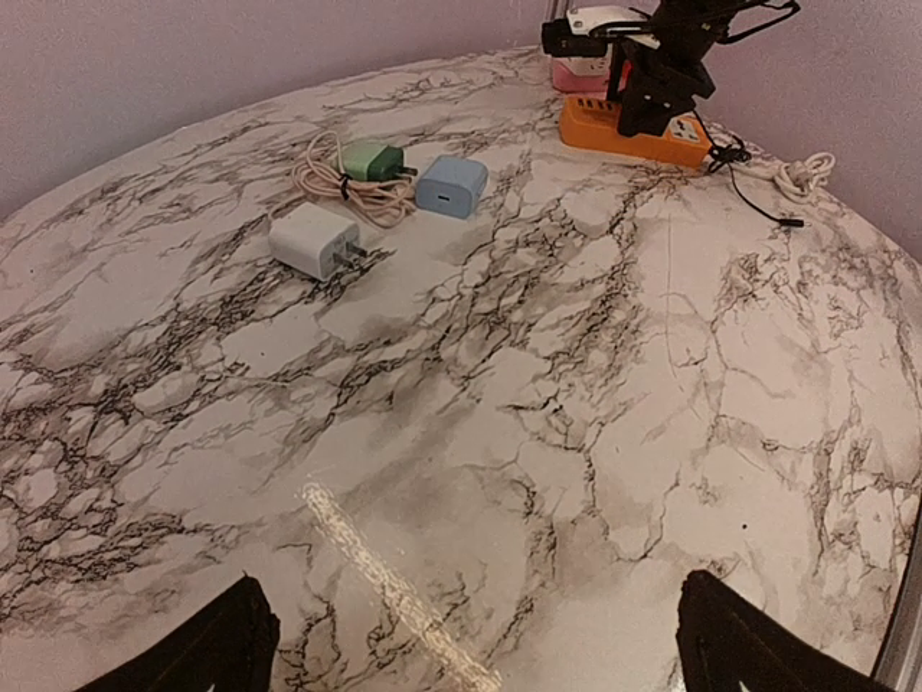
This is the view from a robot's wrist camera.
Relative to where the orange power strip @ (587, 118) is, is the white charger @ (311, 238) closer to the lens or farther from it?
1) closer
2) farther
1

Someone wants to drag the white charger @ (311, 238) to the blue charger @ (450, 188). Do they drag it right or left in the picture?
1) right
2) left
1

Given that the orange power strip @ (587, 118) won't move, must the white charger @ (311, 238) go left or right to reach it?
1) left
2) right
2

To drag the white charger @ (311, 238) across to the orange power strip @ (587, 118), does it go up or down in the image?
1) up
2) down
1

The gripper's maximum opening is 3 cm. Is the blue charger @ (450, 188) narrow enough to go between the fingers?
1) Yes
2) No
2

